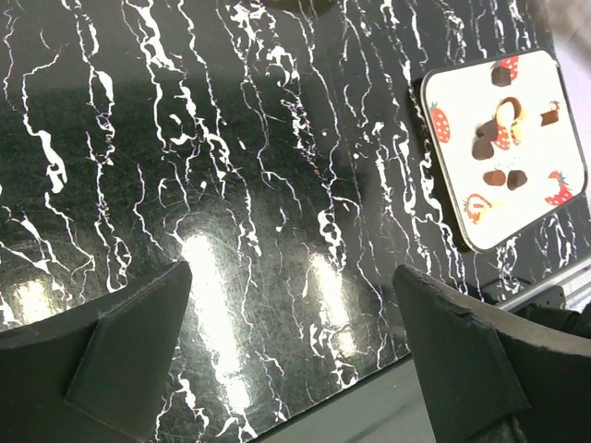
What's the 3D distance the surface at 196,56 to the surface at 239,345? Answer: 29.3 centimeters.
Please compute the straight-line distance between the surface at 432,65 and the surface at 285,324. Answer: 41.2 centimeters.
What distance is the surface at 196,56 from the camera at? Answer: 35.9 centimeters.
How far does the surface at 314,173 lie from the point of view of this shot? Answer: 41.1 centimeters.
